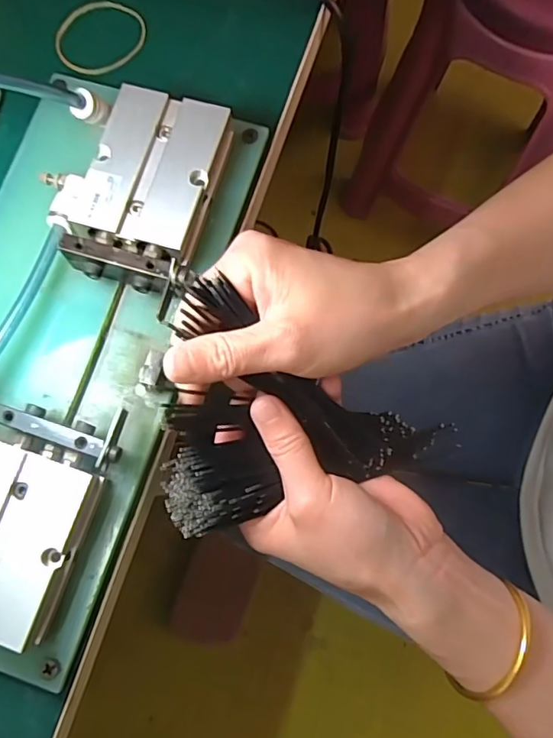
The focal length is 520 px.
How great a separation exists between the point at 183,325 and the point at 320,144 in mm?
1022

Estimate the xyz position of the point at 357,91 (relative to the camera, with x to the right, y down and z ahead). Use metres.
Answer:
(0.153, -0.532, 1.088)

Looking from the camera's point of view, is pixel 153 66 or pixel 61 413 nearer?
pixel 61 413

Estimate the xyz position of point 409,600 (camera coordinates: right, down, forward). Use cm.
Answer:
(5.6, 10.0, 21.7)

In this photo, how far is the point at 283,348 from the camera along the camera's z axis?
210 millimetres

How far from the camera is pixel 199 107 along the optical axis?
25.5 centimetres

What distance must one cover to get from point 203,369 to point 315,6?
0.728 feet

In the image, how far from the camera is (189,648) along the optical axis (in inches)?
34.43

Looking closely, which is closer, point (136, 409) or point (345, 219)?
point (136, 409)

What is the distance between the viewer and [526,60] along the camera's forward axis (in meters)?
0.706

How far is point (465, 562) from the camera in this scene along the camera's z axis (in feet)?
0.789

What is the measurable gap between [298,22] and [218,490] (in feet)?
0.828

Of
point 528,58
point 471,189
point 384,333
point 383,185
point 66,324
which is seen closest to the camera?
point 384,333

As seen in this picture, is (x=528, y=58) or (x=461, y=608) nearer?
(x=461, y=608)

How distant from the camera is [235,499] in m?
0.230

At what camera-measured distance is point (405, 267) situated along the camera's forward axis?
0.234 metres

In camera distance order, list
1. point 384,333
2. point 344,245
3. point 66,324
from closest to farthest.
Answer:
point 384,333 < point 66,324 < point 344,245

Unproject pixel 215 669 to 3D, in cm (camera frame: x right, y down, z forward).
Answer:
(-11.3, 54.1, 87.6)

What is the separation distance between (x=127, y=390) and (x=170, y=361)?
0.045 m

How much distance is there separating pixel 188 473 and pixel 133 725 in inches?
33.30

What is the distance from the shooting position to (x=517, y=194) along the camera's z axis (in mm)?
266

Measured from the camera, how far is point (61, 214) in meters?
0.245

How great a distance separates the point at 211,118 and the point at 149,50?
82 millimetres
